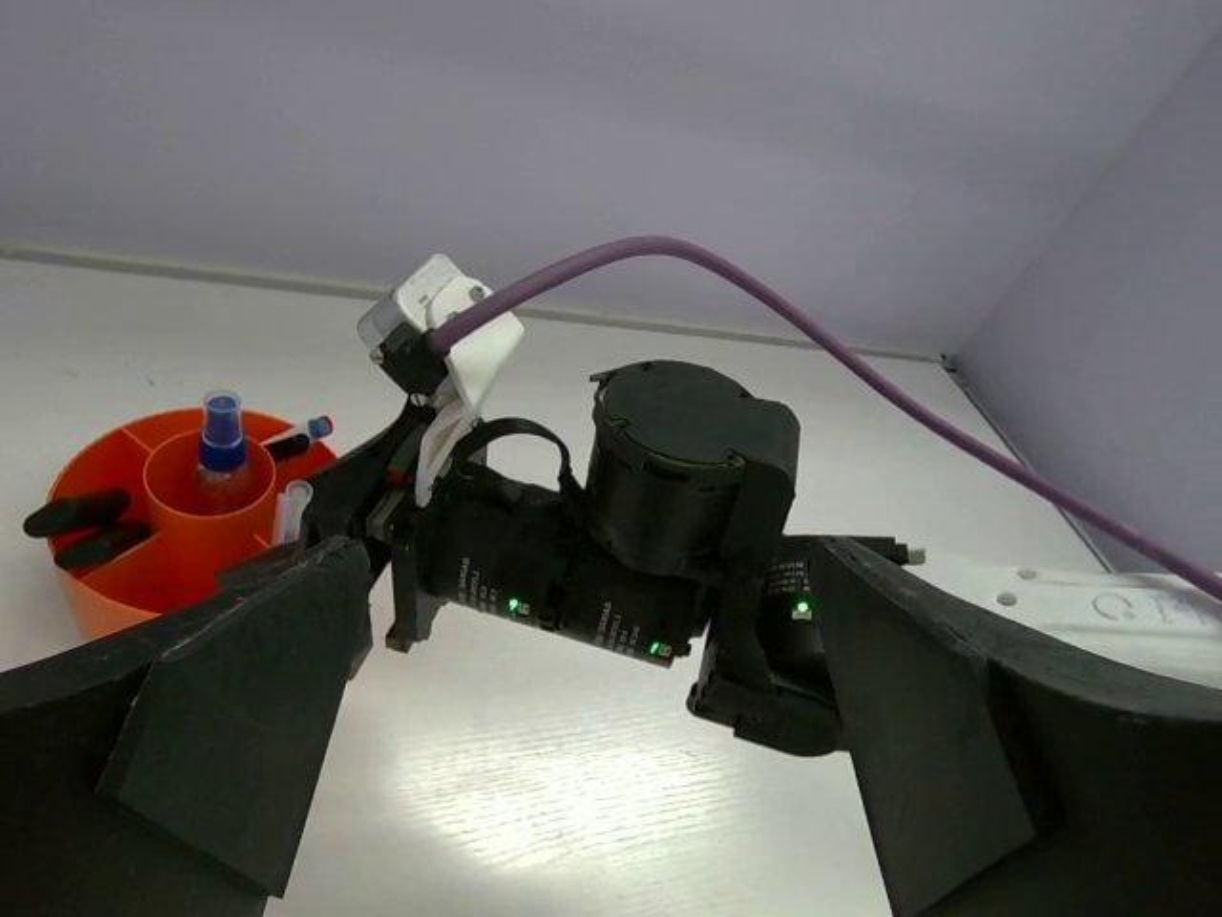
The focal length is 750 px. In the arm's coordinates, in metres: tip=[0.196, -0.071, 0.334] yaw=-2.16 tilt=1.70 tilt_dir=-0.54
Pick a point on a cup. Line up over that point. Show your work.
Cup: at (134, 583)
Going straight down, the gripper lands: below the picture
Offset right in the picture ≈ -0.167 m
Offset up in the picture ≈ 0.130 m
Picture right, in the arm's axes = (cos(yaw), sin(yaw)) = (cos(-2.16), sin(-2.16)) = (-0.556, -0.831)
Picture up, in the arm's axes = (-sin(yaw), cos(yaw)) = (0.831, -0.556)
Move = offset right * picture right + offset up * picture up = -0.167 * (-0.556, -0.831) + 0.130 * (0.831, -0.556) = (0.201, 0.066) m
New position = tip + move = (0.196, -0.071) + (0.201, 0.066) = (0.397, -0.005) m
Length of the move = sqrt(0.201^2 + 0.066^2) = 0.212 m
Already lined up (within 0.02 m)? 0.212 >= 0.02, so no
